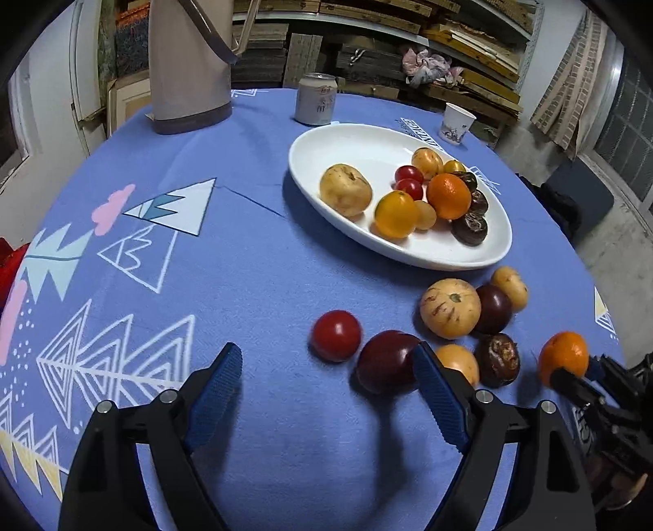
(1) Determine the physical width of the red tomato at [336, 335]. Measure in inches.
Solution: 1.1 in
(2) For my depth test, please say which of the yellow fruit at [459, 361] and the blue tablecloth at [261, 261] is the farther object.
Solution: The blue tablecloth is further away.
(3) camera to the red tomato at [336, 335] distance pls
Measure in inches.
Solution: It's 5.3 in away.
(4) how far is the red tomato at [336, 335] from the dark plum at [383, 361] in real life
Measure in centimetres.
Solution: 3.0 cm
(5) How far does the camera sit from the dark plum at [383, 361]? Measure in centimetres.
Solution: 12.0 cm.
